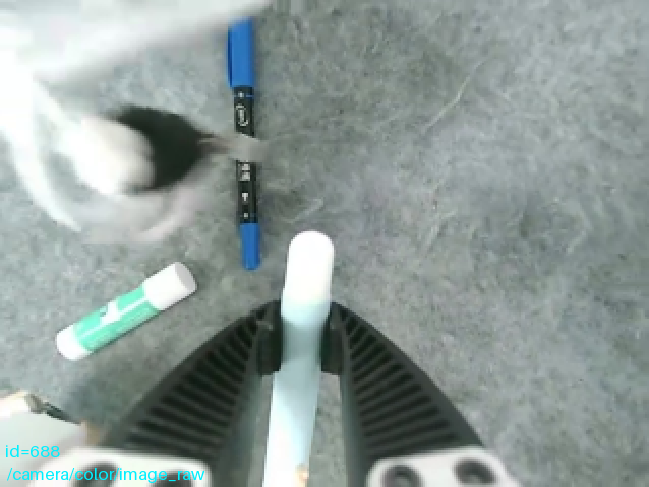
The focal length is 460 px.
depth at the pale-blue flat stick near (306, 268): 4.9 inches
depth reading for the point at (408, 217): 10.1 inches
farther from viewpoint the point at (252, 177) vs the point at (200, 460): the point at (252, 177)
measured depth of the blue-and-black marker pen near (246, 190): 10.2 inches
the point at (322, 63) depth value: 10.2 inches
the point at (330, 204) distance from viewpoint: 10.2 inches
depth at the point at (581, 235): 9.8 inches
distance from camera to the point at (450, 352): 10.0 inches
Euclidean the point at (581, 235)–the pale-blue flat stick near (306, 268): 7.4 inches
